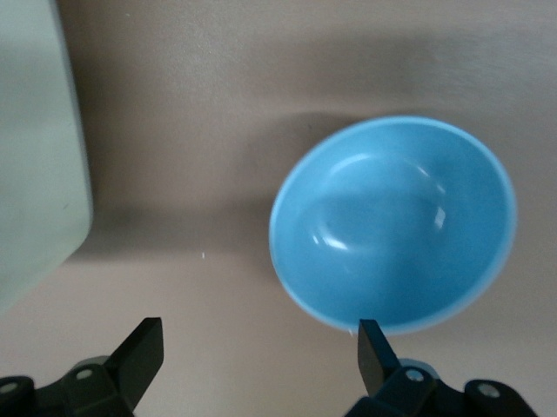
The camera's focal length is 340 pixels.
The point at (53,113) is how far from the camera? 17.1 cm
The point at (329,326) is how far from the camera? 28.3 cm
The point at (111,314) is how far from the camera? 27.9 cm
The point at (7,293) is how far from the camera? 15.9 cm
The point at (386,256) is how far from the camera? 23.8 cm
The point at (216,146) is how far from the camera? 22.5 cm
